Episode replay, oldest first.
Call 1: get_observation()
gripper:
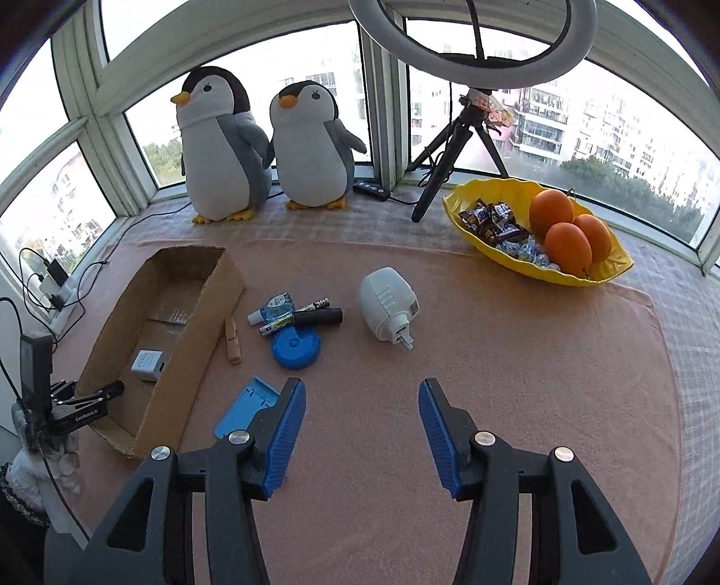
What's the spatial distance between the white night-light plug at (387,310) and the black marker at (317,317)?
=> 8 cm
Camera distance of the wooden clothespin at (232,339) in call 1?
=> 29 cm
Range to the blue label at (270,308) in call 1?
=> 30 cm
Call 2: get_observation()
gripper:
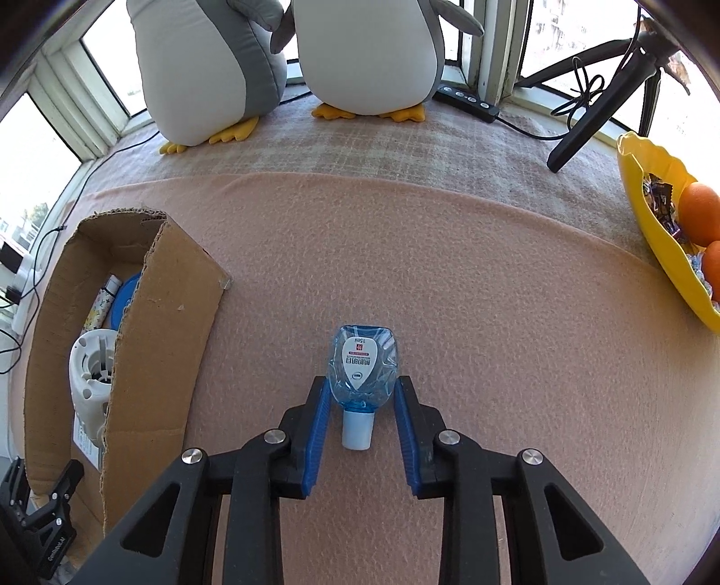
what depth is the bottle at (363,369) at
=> 11 cm
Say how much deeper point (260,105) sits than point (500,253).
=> 6 cm
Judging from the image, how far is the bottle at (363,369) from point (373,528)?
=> 8 cm
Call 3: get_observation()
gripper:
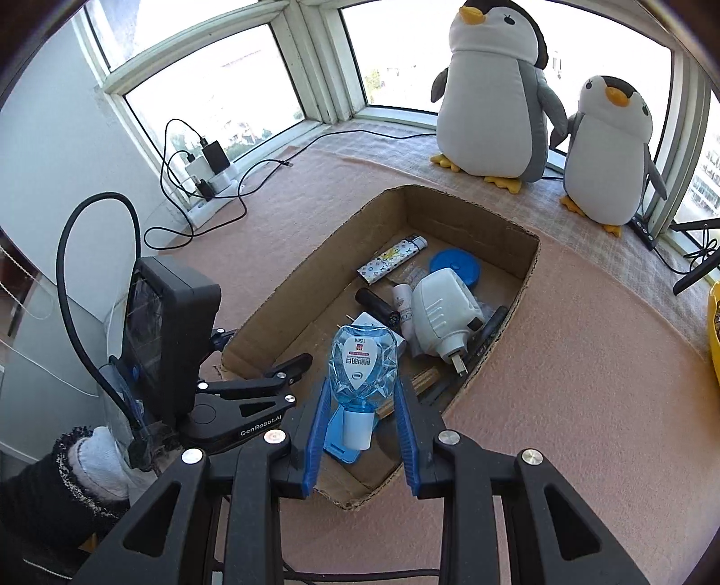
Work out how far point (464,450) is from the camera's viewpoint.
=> 7 cm
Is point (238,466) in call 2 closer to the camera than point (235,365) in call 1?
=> yep
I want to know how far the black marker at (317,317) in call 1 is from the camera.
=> 28 cm
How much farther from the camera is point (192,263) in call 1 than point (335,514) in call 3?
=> 15 cm
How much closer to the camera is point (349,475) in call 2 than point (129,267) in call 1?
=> 31 cm
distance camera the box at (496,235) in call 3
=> 24 cm
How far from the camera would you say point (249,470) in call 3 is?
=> 6 cm
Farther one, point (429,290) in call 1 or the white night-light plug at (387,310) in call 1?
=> point (429,290) in call 1
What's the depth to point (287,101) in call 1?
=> 29 cm
